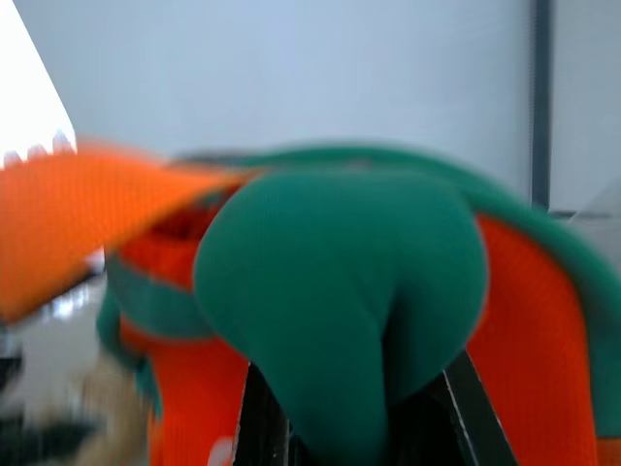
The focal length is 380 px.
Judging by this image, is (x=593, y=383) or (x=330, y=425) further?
(x=593, y=383)

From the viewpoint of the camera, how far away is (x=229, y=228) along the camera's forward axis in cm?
5.9

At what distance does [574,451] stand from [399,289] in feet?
0.202

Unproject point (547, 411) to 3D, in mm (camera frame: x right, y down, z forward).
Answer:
(52, 38, 81)

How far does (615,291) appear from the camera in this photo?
0.257 feet

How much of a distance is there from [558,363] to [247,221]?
0.239 ft

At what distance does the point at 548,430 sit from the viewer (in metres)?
0.080

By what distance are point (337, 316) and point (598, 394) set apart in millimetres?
72

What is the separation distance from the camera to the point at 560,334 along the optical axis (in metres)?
0.081

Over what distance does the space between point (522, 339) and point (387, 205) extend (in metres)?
0.048

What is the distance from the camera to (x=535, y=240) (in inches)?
3.12

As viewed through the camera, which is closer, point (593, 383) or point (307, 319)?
point (307, 319)

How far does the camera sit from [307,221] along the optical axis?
5.7 cm

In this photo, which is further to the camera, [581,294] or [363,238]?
[581,294]

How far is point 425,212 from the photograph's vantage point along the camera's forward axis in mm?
60

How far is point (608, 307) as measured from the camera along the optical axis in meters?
0.079

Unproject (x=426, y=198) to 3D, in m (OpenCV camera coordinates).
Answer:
(0.020, -0.006, 0.062)

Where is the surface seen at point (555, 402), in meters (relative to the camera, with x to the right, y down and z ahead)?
(0.053, 0.036, 0.081)

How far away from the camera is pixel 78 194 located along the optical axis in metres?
0.068

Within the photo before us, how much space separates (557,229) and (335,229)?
0.053 meters
